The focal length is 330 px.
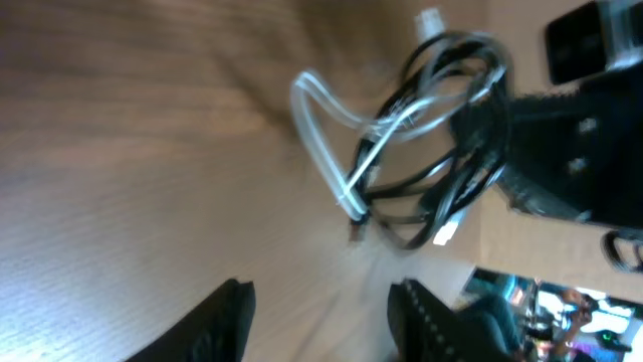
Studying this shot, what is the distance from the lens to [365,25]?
1.106 feet

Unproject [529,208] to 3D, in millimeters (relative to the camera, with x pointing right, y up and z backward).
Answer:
(114, -15, -179)

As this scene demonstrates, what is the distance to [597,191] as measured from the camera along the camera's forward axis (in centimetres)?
15.5

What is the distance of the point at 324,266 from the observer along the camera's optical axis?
0.322 meters

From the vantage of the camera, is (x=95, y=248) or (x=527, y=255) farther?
(x=527, y=255)

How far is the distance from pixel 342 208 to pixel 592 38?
0.230 metres

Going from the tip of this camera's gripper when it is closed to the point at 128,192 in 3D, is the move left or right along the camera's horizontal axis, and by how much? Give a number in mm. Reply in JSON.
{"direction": "left", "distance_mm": 104}

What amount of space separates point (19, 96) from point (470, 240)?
32.74 inches

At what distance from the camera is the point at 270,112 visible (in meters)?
0.247

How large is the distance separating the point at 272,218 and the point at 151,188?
9.9 centimetres

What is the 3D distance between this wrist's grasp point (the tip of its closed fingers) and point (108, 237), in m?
0.132

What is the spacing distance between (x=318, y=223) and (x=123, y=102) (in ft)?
0.622

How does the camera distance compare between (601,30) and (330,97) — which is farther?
(330,97)

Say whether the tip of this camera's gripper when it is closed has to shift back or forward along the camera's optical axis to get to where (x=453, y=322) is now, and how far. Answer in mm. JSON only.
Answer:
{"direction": "back", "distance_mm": 28}

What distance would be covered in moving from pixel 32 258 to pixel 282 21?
0.212 metres

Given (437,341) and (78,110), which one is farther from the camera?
(78,110)

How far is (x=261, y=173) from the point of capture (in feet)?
0.807

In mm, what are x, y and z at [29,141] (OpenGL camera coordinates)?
(-128, 17, -140)

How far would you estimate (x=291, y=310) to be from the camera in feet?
0.948

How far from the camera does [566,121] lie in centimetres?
16.1

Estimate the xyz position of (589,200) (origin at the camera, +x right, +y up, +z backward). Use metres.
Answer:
(0.127, -0.009, -0.155)

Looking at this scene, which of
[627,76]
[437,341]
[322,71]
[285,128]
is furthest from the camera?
[322,71]

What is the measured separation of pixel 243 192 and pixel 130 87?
97 mm

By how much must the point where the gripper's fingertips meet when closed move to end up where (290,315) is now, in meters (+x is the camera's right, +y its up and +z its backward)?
(-0.028, -0.085, -0.193)

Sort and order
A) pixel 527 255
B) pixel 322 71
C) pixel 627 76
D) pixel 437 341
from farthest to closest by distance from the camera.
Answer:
pixel 527 255 → pixel 322 71 → pixel 627 76 → pixel 437 341

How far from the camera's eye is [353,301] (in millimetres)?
373

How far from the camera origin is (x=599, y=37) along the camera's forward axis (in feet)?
0.595
